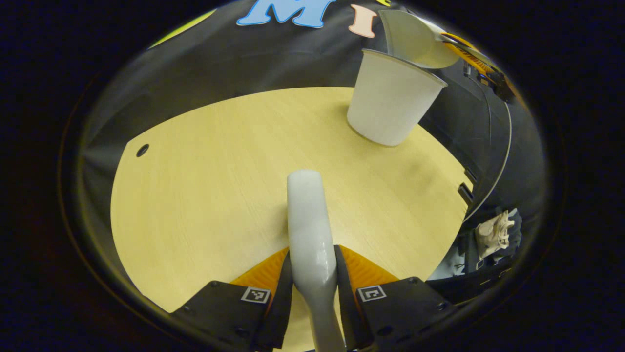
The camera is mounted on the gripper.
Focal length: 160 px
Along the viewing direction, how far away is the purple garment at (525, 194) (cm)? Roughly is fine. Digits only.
not in view

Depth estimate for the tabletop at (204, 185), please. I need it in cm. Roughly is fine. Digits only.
22

